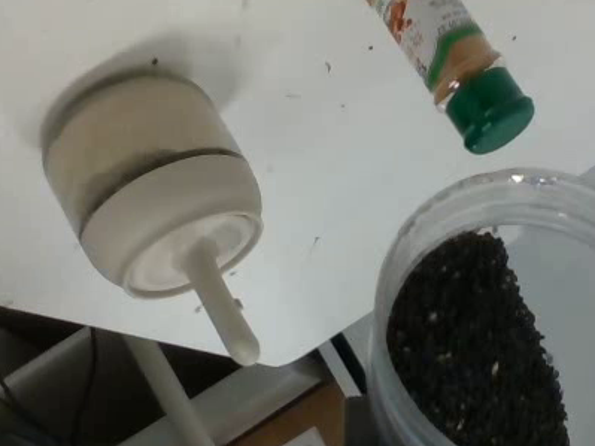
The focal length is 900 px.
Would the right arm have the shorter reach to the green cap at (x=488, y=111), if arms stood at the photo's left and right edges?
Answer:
yes
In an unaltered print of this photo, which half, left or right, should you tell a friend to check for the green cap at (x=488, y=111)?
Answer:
right
